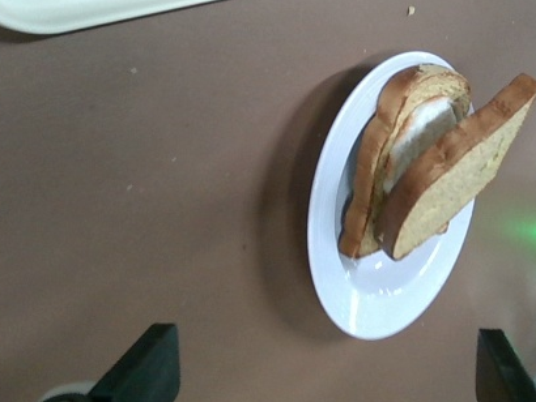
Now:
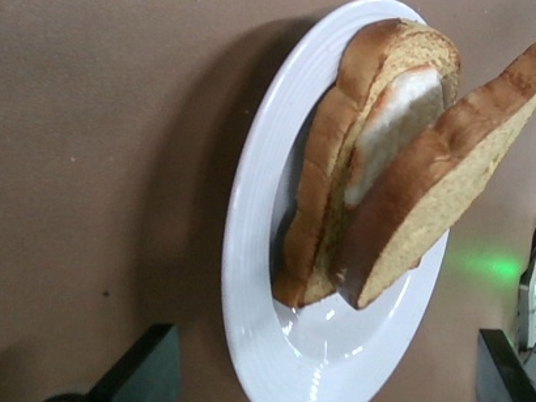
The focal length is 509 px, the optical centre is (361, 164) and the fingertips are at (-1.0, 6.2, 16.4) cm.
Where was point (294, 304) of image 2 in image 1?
[353, 256]
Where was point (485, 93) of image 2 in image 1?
[473, 119]
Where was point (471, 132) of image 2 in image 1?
[459, 148]
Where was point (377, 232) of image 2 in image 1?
[399, 212]
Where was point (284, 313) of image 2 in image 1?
[346, 262]
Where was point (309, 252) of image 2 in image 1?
[361, 223]
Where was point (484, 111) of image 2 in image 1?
[470, 133]
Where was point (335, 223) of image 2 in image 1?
[378, 204]
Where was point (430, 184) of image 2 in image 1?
[430, 183]
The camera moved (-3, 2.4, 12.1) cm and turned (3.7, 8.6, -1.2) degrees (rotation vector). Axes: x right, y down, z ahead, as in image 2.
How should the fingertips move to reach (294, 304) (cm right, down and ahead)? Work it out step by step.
Same point in image 1: (353, 256)
Lens distortion: small
Corrected for the turn = (353, 256) rotated by (-3.7, -8.6, 1.2) degrees = (273, 291)
Disparity in x = 273 − 294 = -21 px
Pixels from centre = 273 − 361 = -88 px
Depth = (focal length × move right − pixels from centre × move ahead) ÷ disparity = (509 × (-3) − (-88) × 12.1) ÷ (-21) = (-1527 − (-1064.8)) ÷ (-21) = -462.2 ÷ (-21) = 22.0 cm
Right of the camera = (x − centre x) × depth ÷ focal length = (294 − 361) × 22.0 ÷ 509 = -2.9 cm
Down from the camera = (y − centre y) × depth ÷ focal length = (304 − 164) × 22.0 ÷ 509 = 6.1 cm
Offset = (right, down, depth) − fingertips = (-2.9, 6.1, 22.0) − (-1.0, 6.2, 16.4) = (-1.9, -0.1, 5.6) cm
Would the fingertips close on that exact spot? no
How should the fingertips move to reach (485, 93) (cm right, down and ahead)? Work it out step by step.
Same point in image 1: (473, 119)
Lens distortion: small
Corrected for the turn = (473, 119) rotated by (-3.7, -8.6, 1.2) degrees = (395, 154)
Disparity in x = 395 − 485 = -90 px
Pixels from centre = 395 − 361 = 34 px
Depth = (focal length × move right − pixels from centre × move ahead) ÷ disparity = (509 × (-3) − 34 × 12.1) ÷ (-90) = (-1527 − 411.4) ÷ (-90) = -1938.4 ÷ (-90) = 21.5 cm
Right of the camera = (x − centre x) × depth ÷ focal length = (485 − 361) × 21.5 ÷ 509 = 5.2 cm
Down from the camera = (y − centre y) × depth ÷ focal length = (93 − 164) × 21.5 ÷ 509 = -3.0 cm
Offset = (right, down, depth) − fingertips = (5.2, -3.0, 21.5) − (-1.0, 6.2, 16.4) = (6.2, -9.2, 5.1) cm
Would the fingertips close on that exact spot? no
